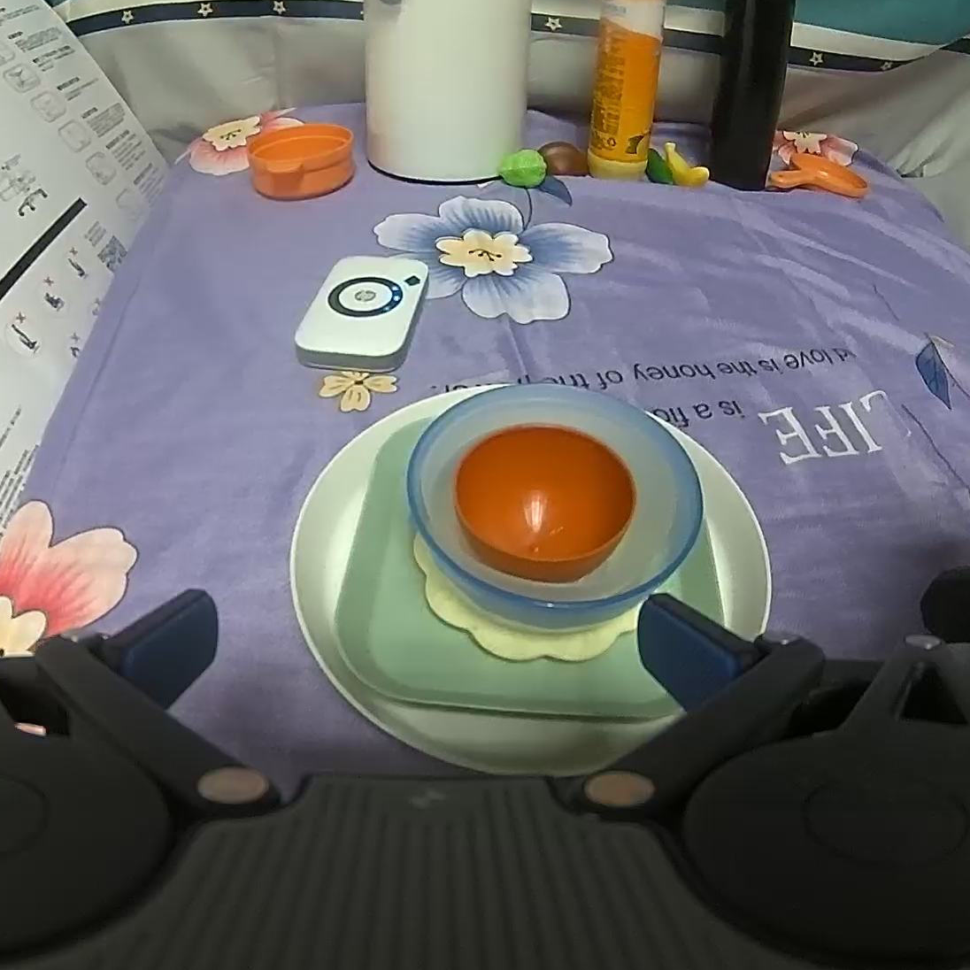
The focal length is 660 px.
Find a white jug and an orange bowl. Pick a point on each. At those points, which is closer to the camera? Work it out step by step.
White jug: pixel (445, 29), depth ≈ 44.3 cm
Orange bowl: pixel (542, 503), depth ≈ 24.6 cm
Depths: 24.6 < 44.3
Closer to the camera: orange bowl
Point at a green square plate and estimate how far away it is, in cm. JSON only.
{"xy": [392, 649], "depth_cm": 22.7}
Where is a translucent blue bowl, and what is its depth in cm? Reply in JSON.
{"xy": [666, 525], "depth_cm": 21.7}
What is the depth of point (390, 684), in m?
0.216
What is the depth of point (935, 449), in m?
0.302
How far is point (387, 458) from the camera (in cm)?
28.5
